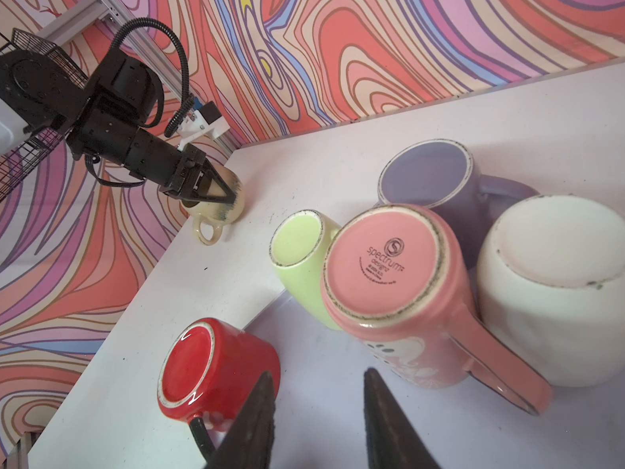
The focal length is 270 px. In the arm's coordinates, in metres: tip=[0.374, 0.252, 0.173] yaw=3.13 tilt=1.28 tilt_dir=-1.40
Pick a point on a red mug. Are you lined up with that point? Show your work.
Red mug: pixel (219, 358)
Where the gripper would land, going straight down: (421, 443)
Gap right in the image ~ -0.137 m
Gap up in the image ~ 0.056 m
Image right, in the arm's axes = (cos(yaw), sin(yaw)) = (cos(3.13), sin(3.13)) = (-1.000, 0.012)
Image up, in the arm's axes = (-sin(yaw), cos(yaw)) = (-0.012, -1.000)
Move = gap right * image right + gap up * image up = -0.137 * (-1.000, 0.012) + 0.056 * (-0.012, -1.000) = (0.136, -0.058) m
Goal = tip + move = (0.374, 0.252) + (0.136, -0.058) = (0.510, 0.194) m
Length of the move = sqrt(0.136**2 + (-0.058)**2) = 0.148 m
Lined up (within 0.02 m)? 0.148 >= 0.02, so no
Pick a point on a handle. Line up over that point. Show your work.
Handle: pixel (497, 367)
Where the gripper would land, going straight down: (421, 443)
Gap right in the image ~ 0.062 m
Gap up in the image ~ 0.018 m
Image right, in the arm's axes = (cos(yaw), sin(yaw)) = (cos(3.13), sin(3.13)) = (-1.000, 0.012)
Image up, in the arm's axes = (-sin(yaw), cos(yaw)) = (-0.012, -1.000)
Move = gap right * image right + gap up * image up = 0.062 * (-1.000, 0.012) + 0.018 * (-0.012, -1.000) = (-0.062, -0.017) m
Goal = tip + move = (0.374, 0.252) + (-0.062, -0.017) = (0.312, 0.235) m
Length of the move = sqrt((-0.062)**2 + (-0.017)**2) = 0.064 m
Lined up already (within 0.02 m)? 0.064 >= 0.02, so no
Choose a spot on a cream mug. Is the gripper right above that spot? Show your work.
Cream mug: pixel (216, 215)
Where the gripper would land, going straight down: (421, 443)
Gap right in the image ~ -0.249 m
Gap up in the image ~ 0.310 m
Image right, in the arm's axes = (cos(yaw), sin(yaw)) = (cos(3.13), sin(3.13)) = (-1.000, 0.012)
Image up, in the arm's axes = (-sin(yaw), cos(yaw)) = (-0.012, -1.000)
Move = gap right * image right + gap up * image up = -0.249 * (-1.000, 0.012) + 0.310 * (-0.012, -1.000) = (0.245, -0.313) m
Goal = tip + move = (0.374, 0.252) + (0.245, -0.313) = (0.619, -0.061) m
Length of the move = sqrt(0.245**2 + (-0.313)**2) = 0.397 m
Lined up (within 0.02 m)? 0.397 >= 0.02, so no
